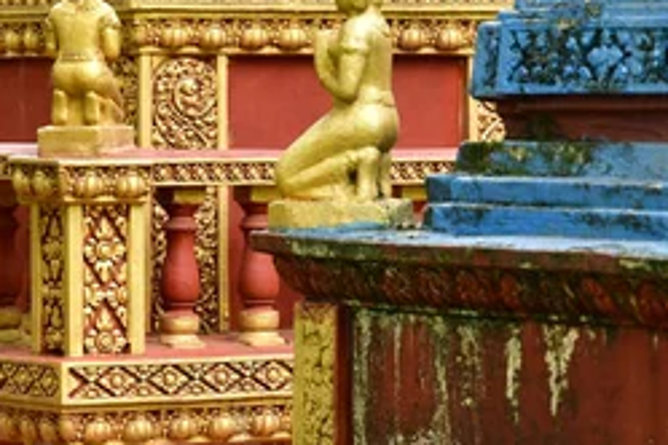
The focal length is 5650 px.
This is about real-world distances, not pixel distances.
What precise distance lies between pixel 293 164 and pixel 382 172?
6.1 inches

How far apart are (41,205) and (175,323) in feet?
2.01

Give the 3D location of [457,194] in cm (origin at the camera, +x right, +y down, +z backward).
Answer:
(18, -4, -832)

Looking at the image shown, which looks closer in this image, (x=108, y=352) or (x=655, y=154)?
(x=655, y=154)

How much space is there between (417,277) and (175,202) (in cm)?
617

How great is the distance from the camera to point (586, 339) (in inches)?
301

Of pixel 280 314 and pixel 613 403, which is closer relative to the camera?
pixel 613 403

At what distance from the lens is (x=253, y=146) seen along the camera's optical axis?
15.7 metres

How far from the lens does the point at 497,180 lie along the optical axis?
8.18 meters

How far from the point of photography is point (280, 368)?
1410cm

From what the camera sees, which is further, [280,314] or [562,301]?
[280,314]

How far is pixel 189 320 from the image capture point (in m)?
14.1

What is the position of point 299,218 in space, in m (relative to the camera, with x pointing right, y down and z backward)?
(-0.05, -0.01, -8.61)

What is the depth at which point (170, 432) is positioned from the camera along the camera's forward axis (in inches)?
547

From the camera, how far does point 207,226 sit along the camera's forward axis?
1448 centimetres

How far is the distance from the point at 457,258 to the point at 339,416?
1.82 ft

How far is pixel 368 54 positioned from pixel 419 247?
3.22 feet

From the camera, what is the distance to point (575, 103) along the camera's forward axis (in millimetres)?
8073

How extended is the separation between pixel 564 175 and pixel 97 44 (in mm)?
5869

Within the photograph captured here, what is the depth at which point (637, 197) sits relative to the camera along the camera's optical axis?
25.4 ft

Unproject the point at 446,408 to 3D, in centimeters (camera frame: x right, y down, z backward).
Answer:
(16, 26, -802)
